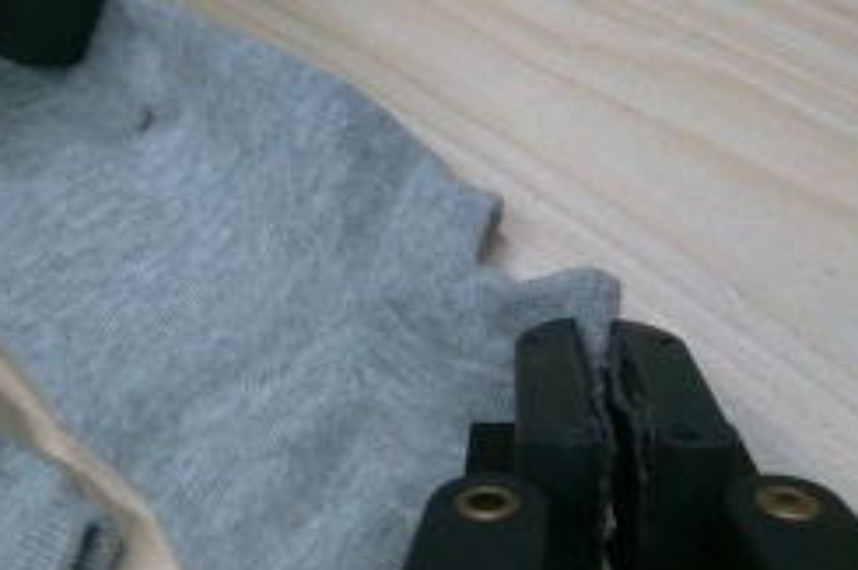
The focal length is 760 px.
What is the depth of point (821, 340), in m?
0.129
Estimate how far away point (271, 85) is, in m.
0.148
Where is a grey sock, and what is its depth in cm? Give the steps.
Location: (201, 232)
Opposite edges: (73, 429), (358, 96)
Apparent span = √((358 - 73)² + (429 - 96)²) = 438 px
True span ≈ 7.5 cm
Distance from the camera = focal length · true span / apparent span = 760 · 7.5 / 438 = 13.0 cm
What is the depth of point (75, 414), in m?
0.120
